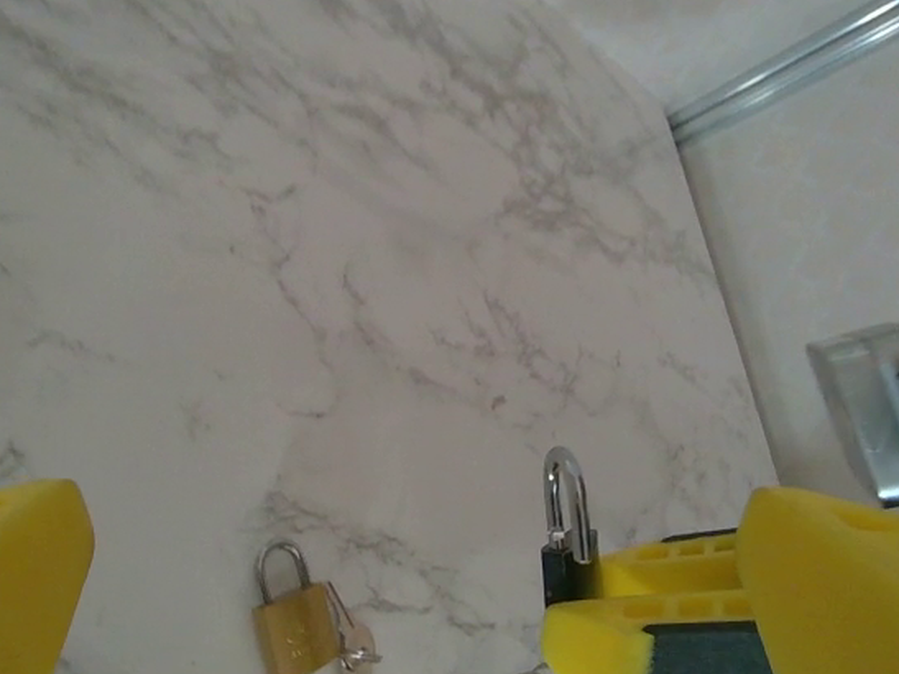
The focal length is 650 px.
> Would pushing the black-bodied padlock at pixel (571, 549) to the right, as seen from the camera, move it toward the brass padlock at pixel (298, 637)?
No
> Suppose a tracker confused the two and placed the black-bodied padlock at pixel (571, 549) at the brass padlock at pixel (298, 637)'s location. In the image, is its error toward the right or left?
Left
